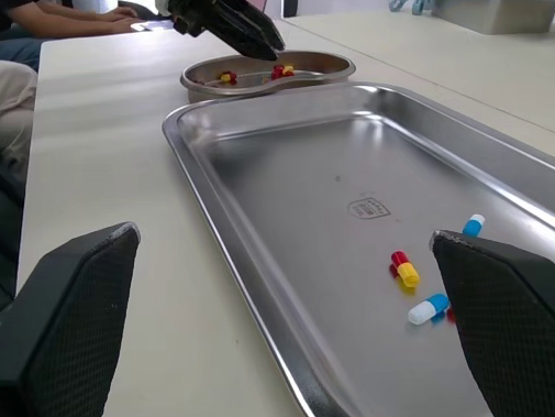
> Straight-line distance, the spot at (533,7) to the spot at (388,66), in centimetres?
32.8 cm
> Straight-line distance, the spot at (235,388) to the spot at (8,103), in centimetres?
108.1 cm
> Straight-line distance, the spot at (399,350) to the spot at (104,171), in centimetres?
24.2 cm
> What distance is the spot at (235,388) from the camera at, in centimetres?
16.8 cm
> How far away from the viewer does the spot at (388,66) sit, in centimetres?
55.2 cm
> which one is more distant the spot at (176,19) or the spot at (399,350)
the spot at (176,19)
